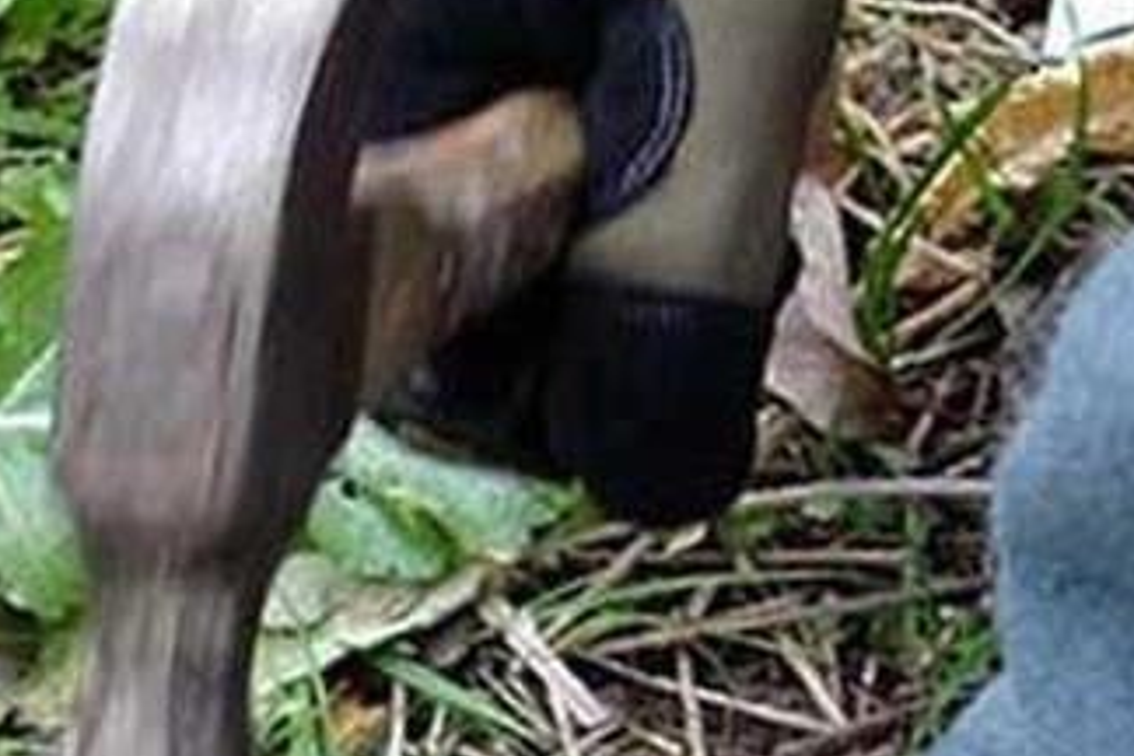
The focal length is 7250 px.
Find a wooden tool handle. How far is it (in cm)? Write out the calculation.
Pixel: (463, 225)
Opposite edges: (362, 400), (561, 92)
Size in the image = √((561 − 362)² + (400 − 92)²) = 367 px
True size ≈ 5.6 cm
Depth = focal length × true size ÷ size in the image = 7250 × 5.6 ÷ 367 = 110.6 cm
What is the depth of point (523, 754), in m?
1.272
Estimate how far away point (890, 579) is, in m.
1.297
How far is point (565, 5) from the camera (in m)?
1.185
